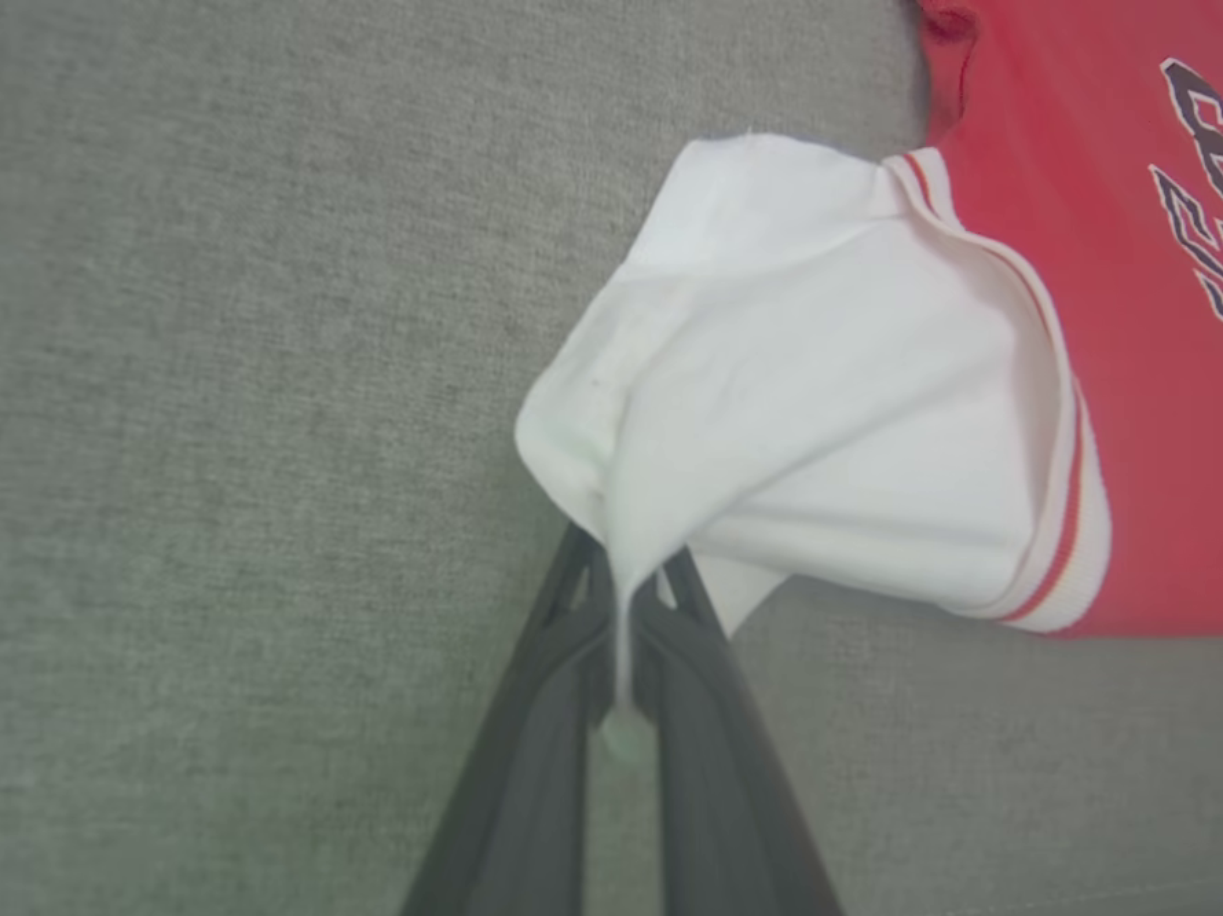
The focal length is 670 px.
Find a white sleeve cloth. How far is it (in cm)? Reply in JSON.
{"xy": [788, 417], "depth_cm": 12.4}
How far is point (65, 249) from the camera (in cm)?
11.5
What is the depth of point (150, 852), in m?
0.10
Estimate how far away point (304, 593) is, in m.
0.12
